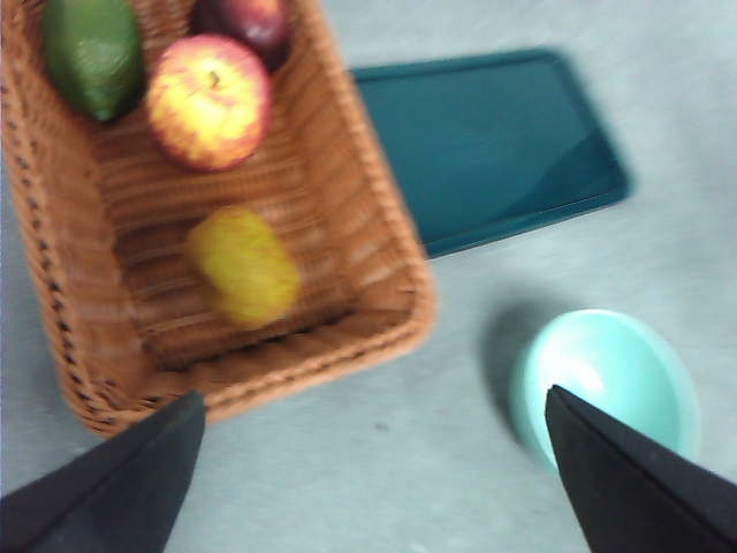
the wicker basket at pixel [380, 271] depth (from camera) ... 12.8 inches
distance camera to the apple at pixel [209, 100] ... 11.2 inches
alignment offset from the gripper's centerline to the dark purple fruit at pixel [244, 19] ... 3.1 inches left / 4.2 inches up
the green fruit at pixel [93, 52] fingertip range ... 10.8 inches
the apple at pixel [209, 100] in-plane gripper correction ... 3.6 inches left / 2.4 inches up
the dark purple fruit at pixel [244, 19] distance along gripper axis ... 9.5 inches
